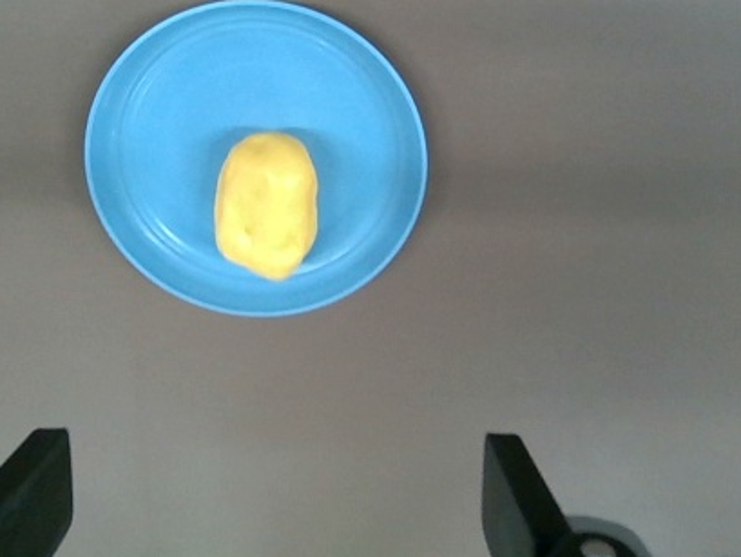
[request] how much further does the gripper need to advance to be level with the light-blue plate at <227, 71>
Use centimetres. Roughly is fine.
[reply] 25 centimetres forward.
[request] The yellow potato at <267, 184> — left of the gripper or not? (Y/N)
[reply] Y
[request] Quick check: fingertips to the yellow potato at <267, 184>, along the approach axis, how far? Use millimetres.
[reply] The yellow potato at <267, 184> is 229 millimetres ahead.
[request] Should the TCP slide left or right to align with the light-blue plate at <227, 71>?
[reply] Left, that's it.
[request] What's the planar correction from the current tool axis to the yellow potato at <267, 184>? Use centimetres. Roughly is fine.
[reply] Go 2 centimetres left and 4 centimetres up.
